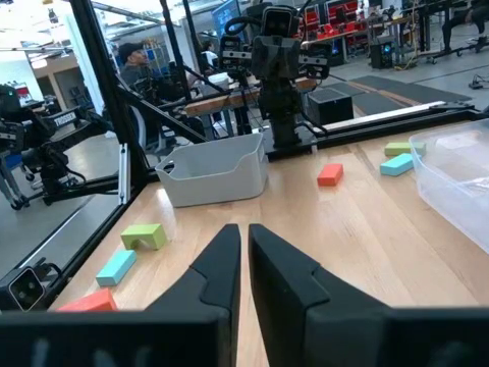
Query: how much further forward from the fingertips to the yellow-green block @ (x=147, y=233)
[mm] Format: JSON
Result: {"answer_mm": 336}
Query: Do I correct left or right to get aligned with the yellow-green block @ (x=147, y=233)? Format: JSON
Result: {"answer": "left"}
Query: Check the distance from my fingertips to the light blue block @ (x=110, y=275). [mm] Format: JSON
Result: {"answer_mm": 373}
